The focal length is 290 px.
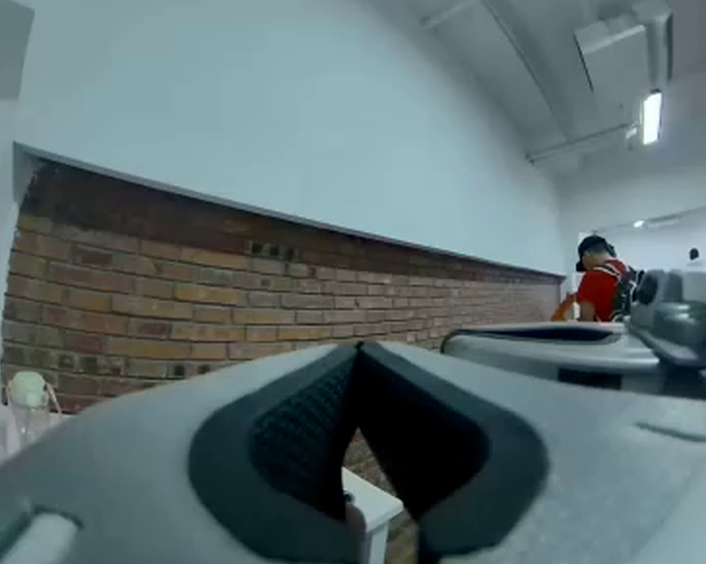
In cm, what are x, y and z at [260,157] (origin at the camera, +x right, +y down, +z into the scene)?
(-30.0, -38.6, 85.3)

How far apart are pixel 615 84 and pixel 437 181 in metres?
2.000

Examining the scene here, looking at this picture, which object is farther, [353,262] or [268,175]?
[353,262]

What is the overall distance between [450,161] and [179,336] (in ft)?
5.562

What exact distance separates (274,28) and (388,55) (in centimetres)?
76.1

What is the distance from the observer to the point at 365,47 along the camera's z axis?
117.3cm

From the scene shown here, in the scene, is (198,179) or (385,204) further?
(385,204)

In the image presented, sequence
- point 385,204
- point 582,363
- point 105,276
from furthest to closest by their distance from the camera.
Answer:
point 385,204, point 105,276, point 582,363

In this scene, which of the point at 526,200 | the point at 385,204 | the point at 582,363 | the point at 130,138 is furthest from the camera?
the point at 526,200

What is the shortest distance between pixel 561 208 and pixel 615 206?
876 mm

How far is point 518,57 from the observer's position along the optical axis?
1823mm

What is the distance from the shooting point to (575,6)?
1312 mm

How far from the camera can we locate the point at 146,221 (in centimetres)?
76.6

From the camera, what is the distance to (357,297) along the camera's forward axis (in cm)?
132.7

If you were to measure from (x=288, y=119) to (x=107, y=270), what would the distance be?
0.753 m

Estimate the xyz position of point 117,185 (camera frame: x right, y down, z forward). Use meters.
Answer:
(-0.698, -0.244, 0.698)

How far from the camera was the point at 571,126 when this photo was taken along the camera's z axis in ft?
9.646

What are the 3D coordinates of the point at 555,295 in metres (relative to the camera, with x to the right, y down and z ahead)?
(3.046, 0.341, 4.001)

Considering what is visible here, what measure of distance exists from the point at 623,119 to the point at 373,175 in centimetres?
385.2

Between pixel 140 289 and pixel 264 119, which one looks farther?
pixel 264 119

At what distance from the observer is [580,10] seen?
1.329 metres

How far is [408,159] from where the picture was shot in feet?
4.501

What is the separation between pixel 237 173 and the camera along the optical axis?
31.70 inches
